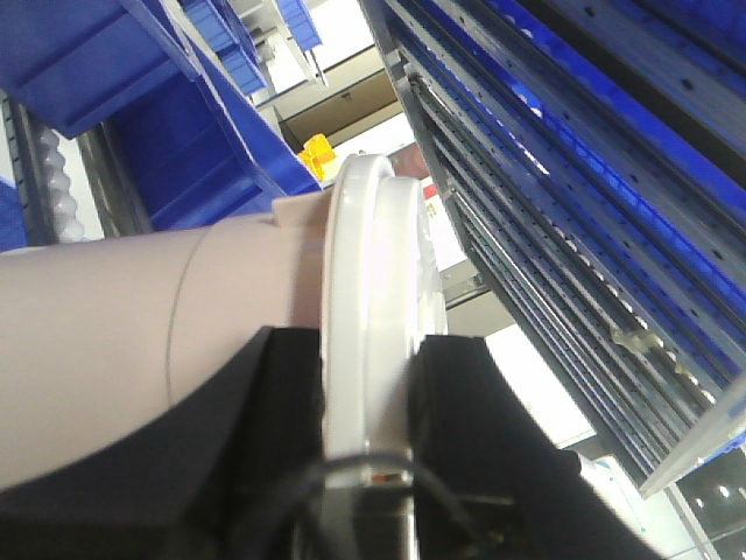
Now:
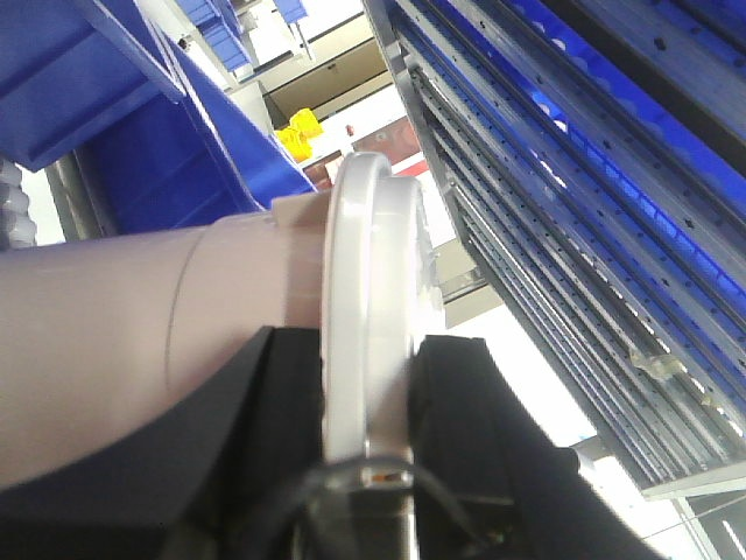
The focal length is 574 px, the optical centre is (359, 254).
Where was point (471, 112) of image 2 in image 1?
[463, 111]
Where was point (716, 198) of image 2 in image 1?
[654, 150]
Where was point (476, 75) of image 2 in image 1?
[462, 71]
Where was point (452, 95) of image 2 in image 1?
[445, 95]
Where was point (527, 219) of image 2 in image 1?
[516, 210]
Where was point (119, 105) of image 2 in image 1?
[142, 82]
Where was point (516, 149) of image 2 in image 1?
[502, 141]
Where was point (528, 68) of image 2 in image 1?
[500, 54]
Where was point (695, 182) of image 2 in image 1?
[637, 139]
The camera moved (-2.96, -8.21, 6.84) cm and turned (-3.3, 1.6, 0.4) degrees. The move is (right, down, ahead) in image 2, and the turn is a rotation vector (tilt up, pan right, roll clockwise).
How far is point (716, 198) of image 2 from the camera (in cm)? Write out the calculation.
Same point in image 1: (654, 150)
Lens distortion: small
Corrected for the turn = (654, 150) rotated by (3.3, -1.6, -0.4) degrees = (637, 115)
Disparity in y = 115 - 198 = -83 px
Pixels from centre = 115 - 254 = -139 px
Depth = (focal length * move down - pixels from centre * move ahead) / disparity = (574 * (-8.21) - (-139) * 6.84) / (-83) = (-4712.54 - (-950.76)) / (-83) = -3761.78 / (-83) = 45.3 cm
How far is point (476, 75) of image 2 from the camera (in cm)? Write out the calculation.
Same point in image 1: (462, 71)
Lens distortion: small
Corrected for the turn = (462, 71) rotated by (3.3, -1.6, -0.4) degrees = (446, 34)
Disparity in y = 34 - 75 = -41 px
Pixels from centre = 34 - 254 = -220 px
Depth = (focal length * move down - pixels from centre * move ahead) / disparity = (574 * (-8.21) - (-220) * 6.84) / (-41) = (-4712.54 - (-1504.8)) / (-41) = -3207.74 / (-41) = 78.2 cm
